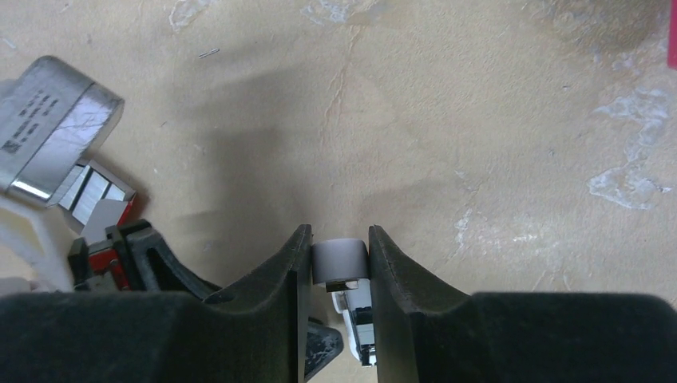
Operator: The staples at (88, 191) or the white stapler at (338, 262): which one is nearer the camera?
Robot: white stapler
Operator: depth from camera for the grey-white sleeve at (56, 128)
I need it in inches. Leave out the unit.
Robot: 4.0
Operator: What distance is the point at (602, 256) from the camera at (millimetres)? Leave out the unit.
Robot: 181
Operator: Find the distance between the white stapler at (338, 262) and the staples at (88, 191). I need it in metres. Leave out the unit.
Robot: 0.178
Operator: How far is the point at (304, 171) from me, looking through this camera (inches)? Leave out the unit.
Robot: 7.7
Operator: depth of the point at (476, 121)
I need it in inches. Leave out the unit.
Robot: 7.0
